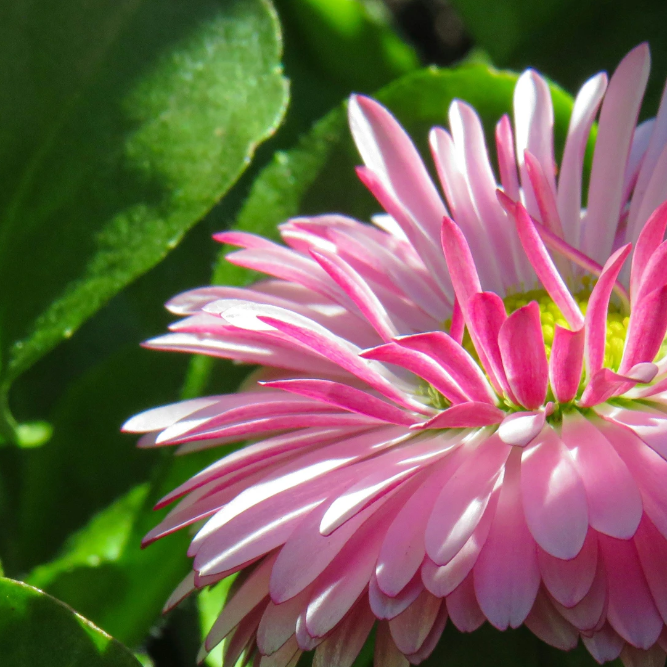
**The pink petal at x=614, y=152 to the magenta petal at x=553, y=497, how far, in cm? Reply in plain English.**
2.9 cm

